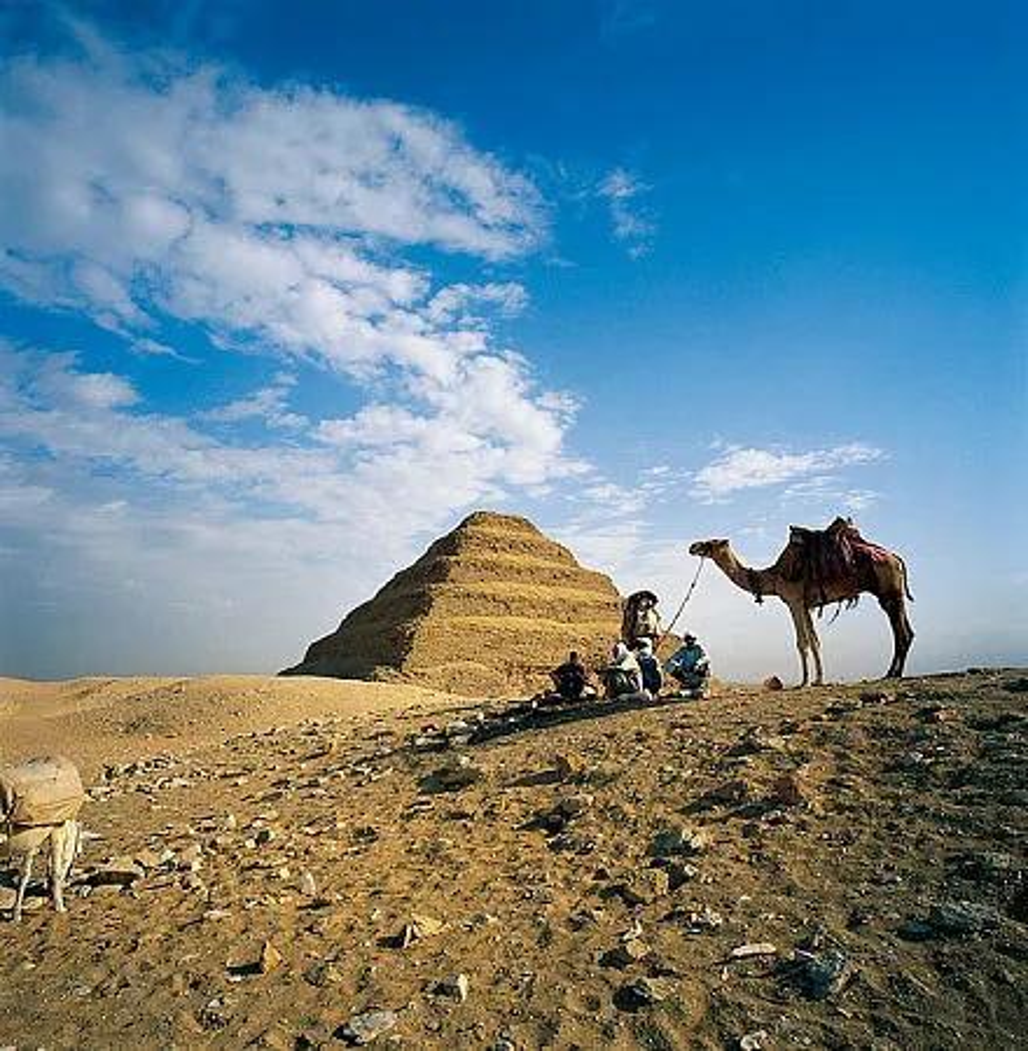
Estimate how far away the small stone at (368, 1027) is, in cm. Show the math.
Endpoints: (339, 1036), (396, 1017)
Physical span ≈ 31.4 cm
Apparent span = sqrt((396 - 339)^2 + (1036 - 1017)^2) = 60 px
Focal length ≈ 860 px
Distance from the camera = focal length * physical span / apparent span = 860 * 31.4 / 60 = 450.1 cm
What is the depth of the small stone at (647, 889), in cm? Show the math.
Endpoints: (621, 886), (669, 886)
Physical span ≈ 31.9 cm
Apparent span = 669 - 621 = 48 px
Distance from the camera = focal length * physical span / apparent span = 860 * 31.9 / 48 = 571.5 cm
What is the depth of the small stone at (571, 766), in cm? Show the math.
Endpoints: (554, 766), (585, 766)
Physical span ≈ 31.1 cm
Apparent span = 585 - 554 = 31 px
Distance from the camera = focal length * physical span / apparent span = 860 * 31.1 / 31 = 862.8 cm
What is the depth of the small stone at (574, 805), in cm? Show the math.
Endpoints: (550, 815), (593, 797)
Physical span ≈ 40.6 cm
Apparent span = sqrt((593 - 550)^2 + (815 - 797)^2) = 47 px
Distance from the camera = focal length * physical span / apparent span = 860 * 40.6 / 47 = 742.9 cm
